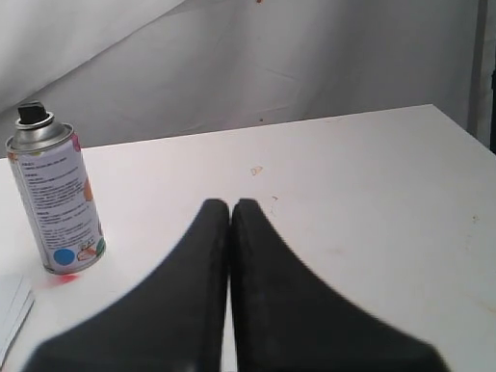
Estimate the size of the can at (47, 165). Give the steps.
Real size ≈ 16.2 cm
Endpoints: (27, 102), (82, 268)
Size in pixels = √((82 − 27)² + (268 − 102)²) = 175 px
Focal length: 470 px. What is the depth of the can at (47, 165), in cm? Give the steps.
Depth = focal length × real size / size in pixels = 470 × 16.2 / 175 = 43.5 cm
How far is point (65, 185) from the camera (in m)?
0.419
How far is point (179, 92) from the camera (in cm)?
99.1
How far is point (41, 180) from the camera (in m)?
0.408
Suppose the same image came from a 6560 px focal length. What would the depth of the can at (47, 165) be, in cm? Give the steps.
Depth = focal length × real size / size in pixels = 6560 × 16.2 / 175 = 607.3 cm
